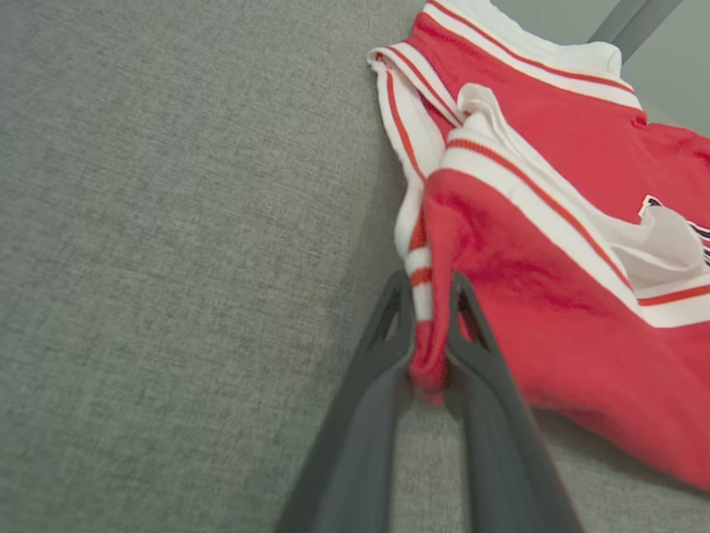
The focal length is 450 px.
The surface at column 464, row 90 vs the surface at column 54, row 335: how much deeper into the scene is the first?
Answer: 3.2 inches.
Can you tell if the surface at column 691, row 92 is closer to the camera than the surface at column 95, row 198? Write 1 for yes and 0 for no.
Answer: 0
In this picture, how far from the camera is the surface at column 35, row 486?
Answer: 3.8 inches.
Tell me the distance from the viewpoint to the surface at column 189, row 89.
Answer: 6.3 inches.
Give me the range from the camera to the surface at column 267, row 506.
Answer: 4.2 inches.
